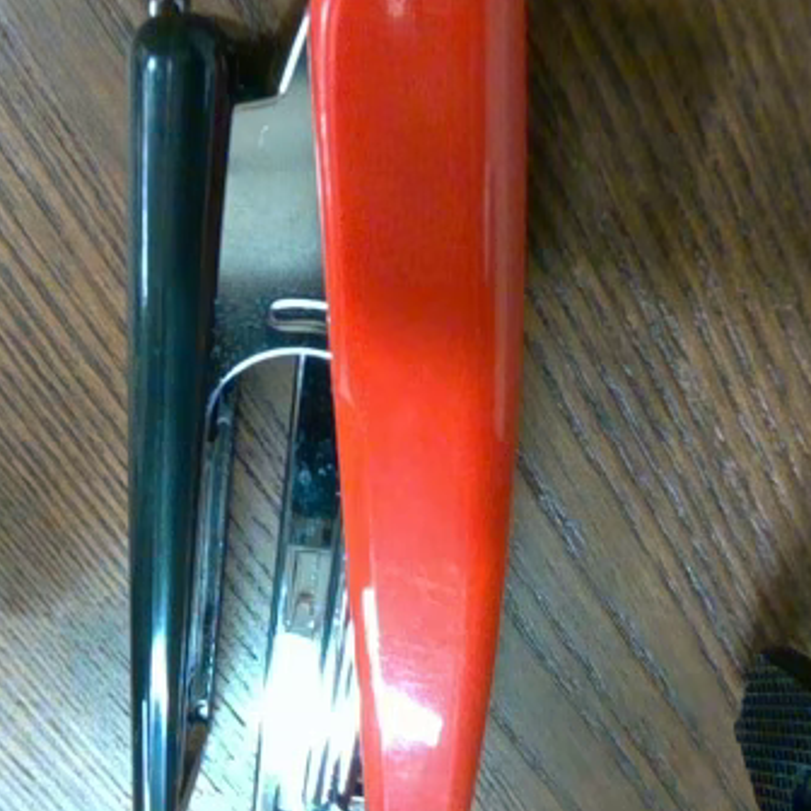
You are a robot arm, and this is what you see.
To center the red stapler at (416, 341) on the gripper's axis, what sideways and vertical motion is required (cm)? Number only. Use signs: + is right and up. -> (0.5, 4.9)
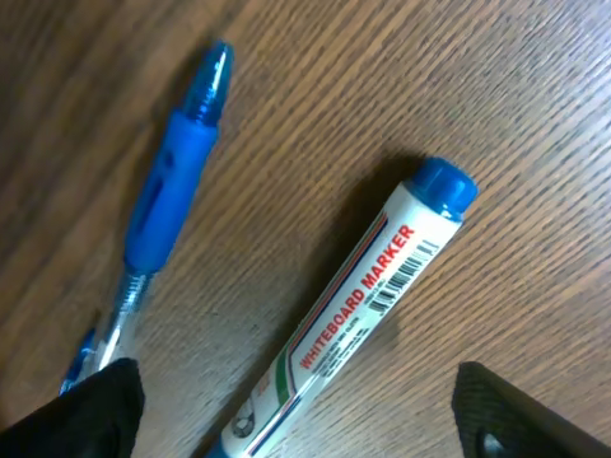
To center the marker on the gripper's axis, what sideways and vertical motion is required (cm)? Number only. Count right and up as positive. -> (1.3, 1.4)
